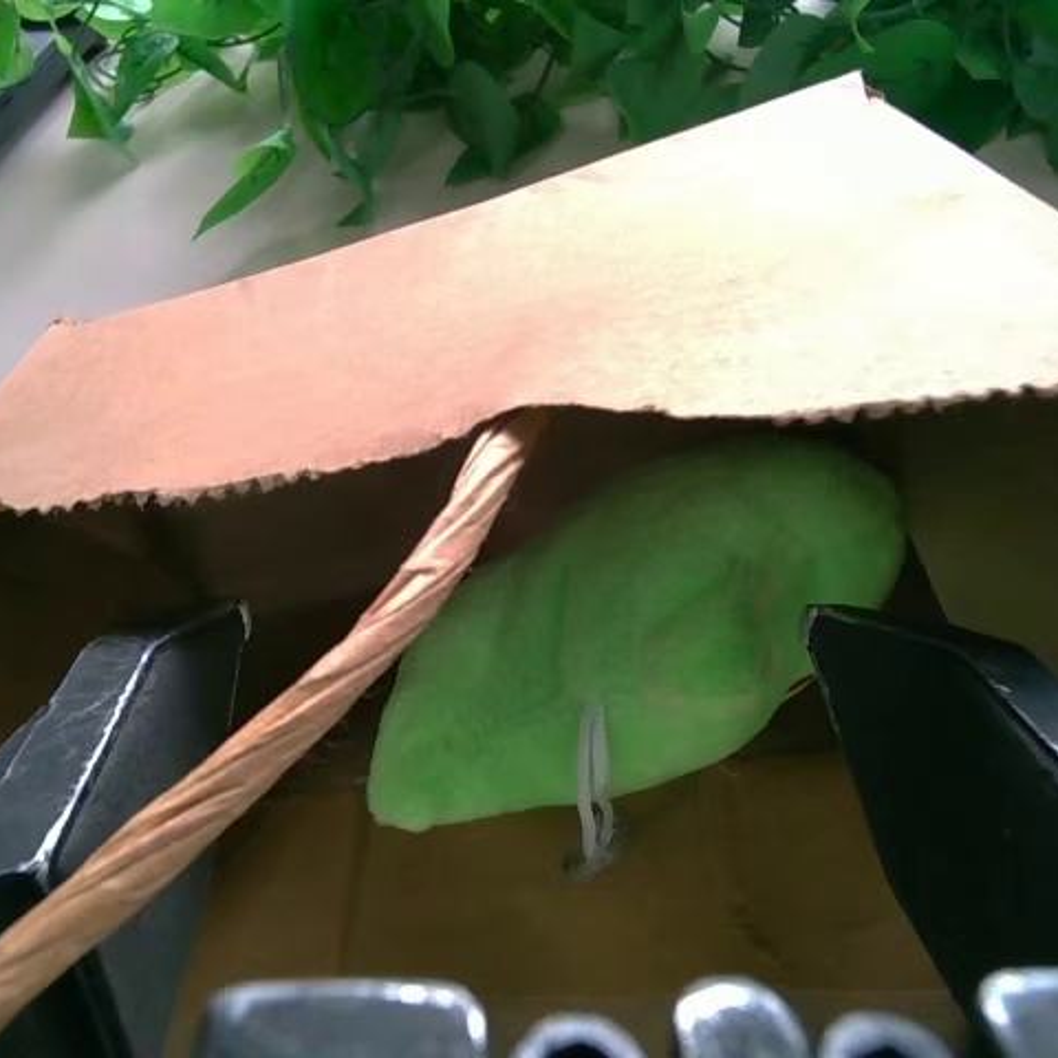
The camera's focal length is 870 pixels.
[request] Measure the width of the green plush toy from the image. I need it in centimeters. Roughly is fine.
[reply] 5 centimeters
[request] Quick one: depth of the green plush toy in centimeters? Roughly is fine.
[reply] 13 centimeters
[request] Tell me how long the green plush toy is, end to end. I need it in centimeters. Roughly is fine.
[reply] 9 centimeters
